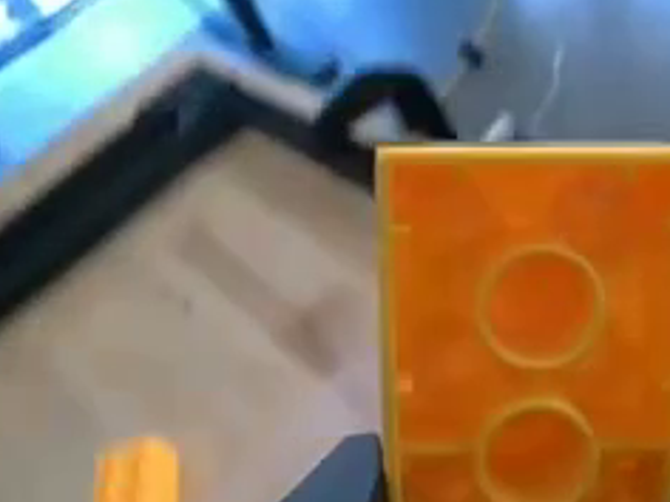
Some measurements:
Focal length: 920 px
I'd like the distance from the camera to the yellow-orange block at (540, 441). Give it in centimetres. Roughly is fine.
9
Camera distance of the surface at (208, 384), in centimetres? Roughly is fine.
46
camera distance: the surface at (330, 60) less than the surface at (333, 330)? (yes/no)
No.
Of the surface at (555, 123) and the surface at (515, 500), which lies nearer to the camera?
surface at (515, 500)
What is the direct line distance between the yellow-orange block at (540, 441) and the surface at (208, 384), in centimetres? Roughly is fine.
38
So how far away from us is the surface at (114, 310) in this picture, in centimetres? Roughly is fine.
54
Work out how far the surface at (515, 500) is from the surface at (114, 310). Give it in centimetres. Roughly is fine.
47
Range to the surface at (458, 43), in centimetres? Roughly is fine.
242
